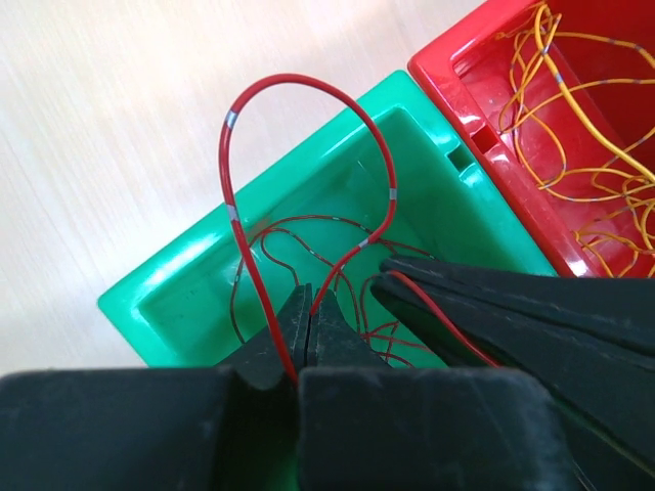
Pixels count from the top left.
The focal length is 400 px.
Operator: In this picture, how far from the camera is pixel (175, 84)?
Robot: 192 millimeters
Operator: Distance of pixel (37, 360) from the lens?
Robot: 189 millimeters
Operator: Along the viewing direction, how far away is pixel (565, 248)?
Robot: 129 millimeters
